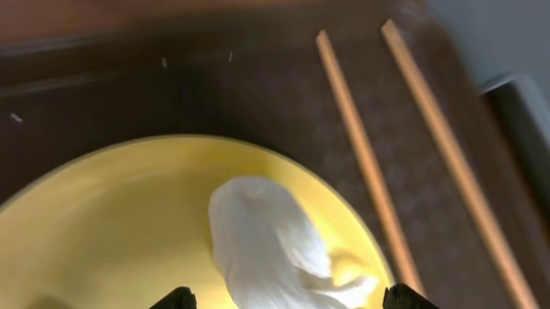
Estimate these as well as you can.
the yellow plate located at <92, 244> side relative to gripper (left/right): left
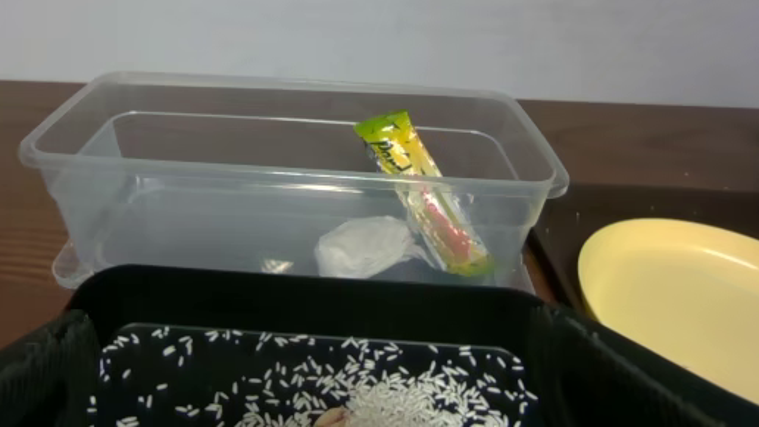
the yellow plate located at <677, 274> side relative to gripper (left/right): right
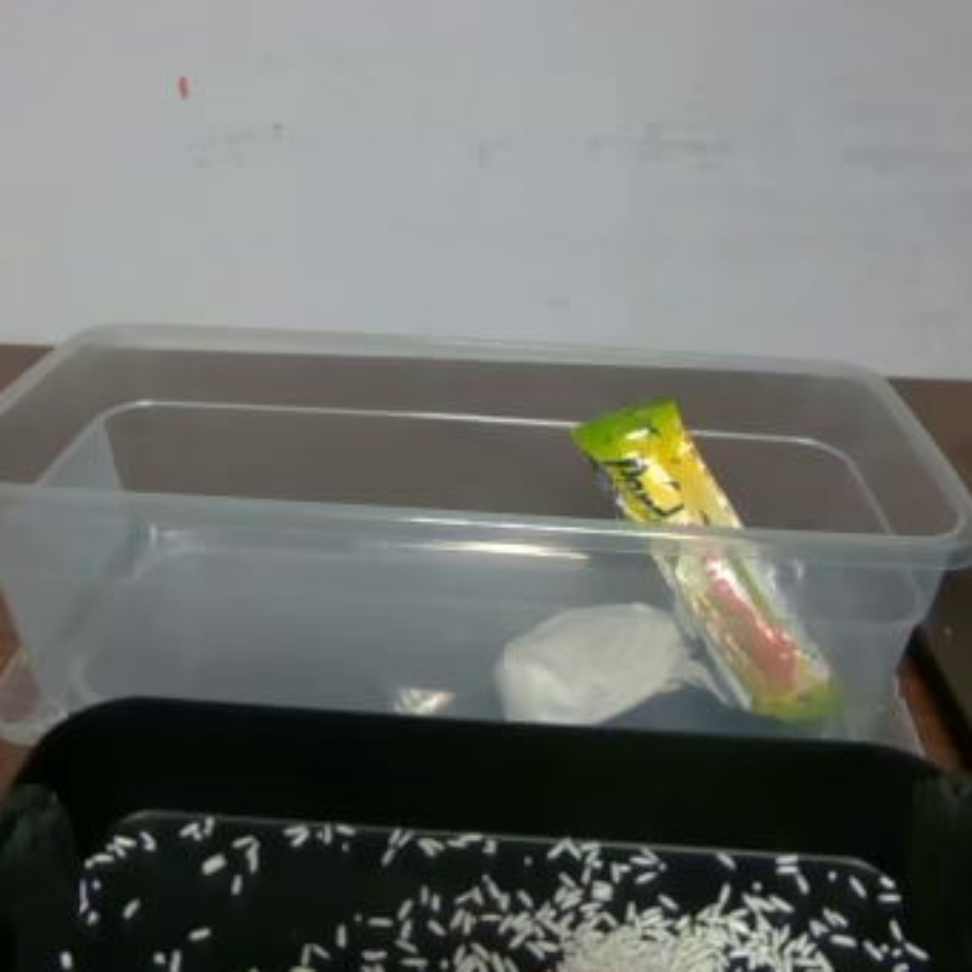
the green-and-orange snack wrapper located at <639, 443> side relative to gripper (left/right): right
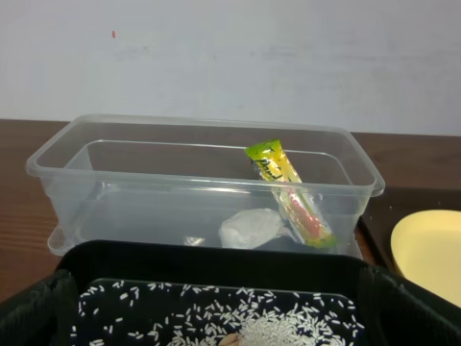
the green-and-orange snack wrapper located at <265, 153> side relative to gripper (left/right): right
